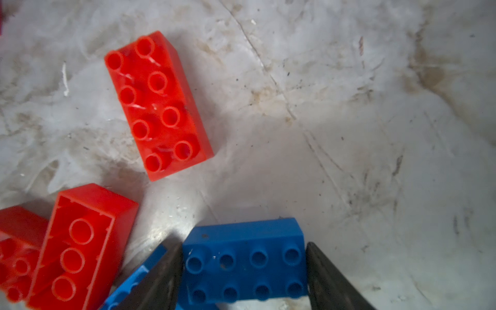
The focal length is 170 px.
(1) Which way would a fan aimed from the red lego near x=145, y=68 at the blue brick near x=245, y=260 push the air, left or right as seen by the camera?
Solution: Right.
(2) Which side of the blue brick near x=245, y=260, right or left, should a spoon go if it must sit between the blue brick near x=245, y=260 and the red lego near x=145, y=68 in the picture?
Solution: Left.
